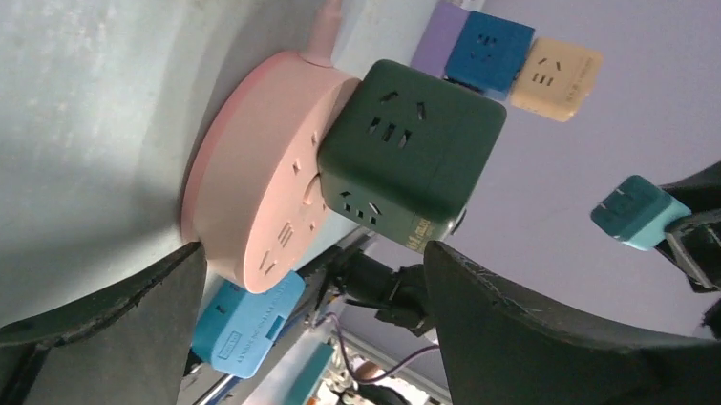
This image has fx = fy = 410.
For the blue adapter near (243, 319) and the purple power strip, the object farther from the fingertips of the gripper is the purple power strip.
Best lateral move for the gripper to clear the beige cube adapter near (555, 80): left.
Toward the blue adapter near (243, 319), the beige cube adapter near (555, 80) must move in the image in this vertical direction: down.
